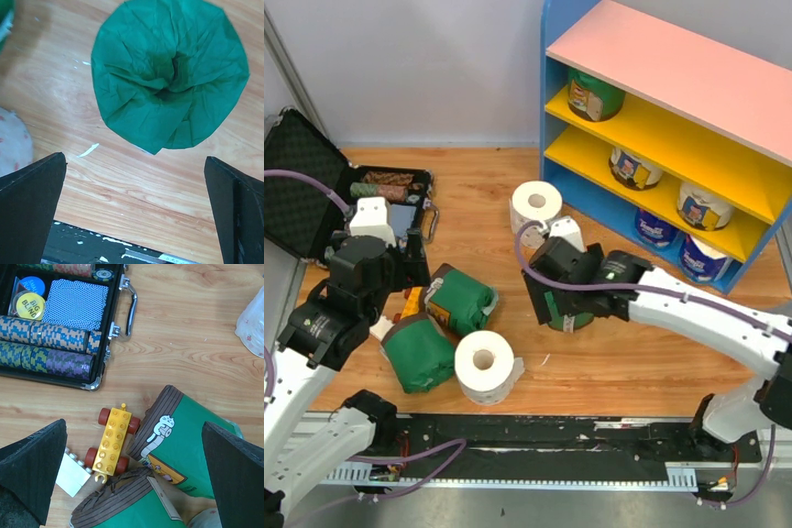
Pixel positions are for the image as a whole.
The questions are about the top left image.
L/R offset to the upright green roll @ (170, 74) (centimetres; count left as positive): -2.5
depth at the upright green roll @ (170, 74) (centimetres): 16.9
